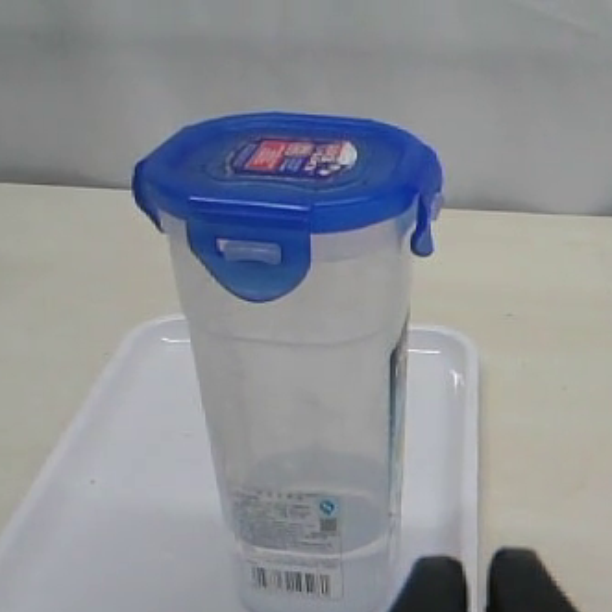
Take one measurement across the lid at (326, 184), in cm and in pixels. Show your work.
Actual span ≈ 7.6 cm
Edge pixels: (187, 225), (436, 153)
Apparent span = √((436 − 187)² + (225 − 153)²) = 259 px
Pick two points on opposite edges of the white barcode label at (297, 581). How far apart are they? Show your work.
Actual span ≈ 3.5 cm
Edge pixels: (251, 577), (341, 585)
Apparent span = √((341 − 251)² + (585 − 577)²) = 90 px
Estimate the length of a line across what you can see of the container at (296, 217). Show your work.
Actual span ≈ 16.9 cm
Edge pixels: (238, 575), (296, 114)
Apparent span = √((296 − 238)² + (575 − 114)²) = 465 px
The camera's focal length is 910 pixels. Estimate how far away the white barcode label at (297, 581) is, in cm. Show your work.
Distance from the camera = focal length × actual span / apparent span = 910 × 3.5 / 90 = 35.4 cm
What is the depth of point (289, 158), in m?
0.258
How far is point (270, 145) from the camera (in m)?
0.266
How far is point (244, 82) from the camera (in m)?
0.638
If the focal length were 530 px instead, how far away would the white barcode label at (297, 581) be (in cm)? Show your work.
Distance from the camera = focal length × actual span / apparent span = 530 × 3.5 / 90 = 20.6 cm
